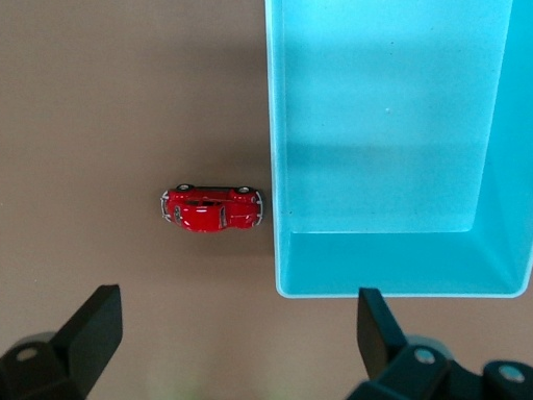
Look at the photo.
width across the red beetle toy: 5.2 cm
the blue box z distance from camera: 33.9 cm
sensor-to-red beetle toy distance: 43.8 cm
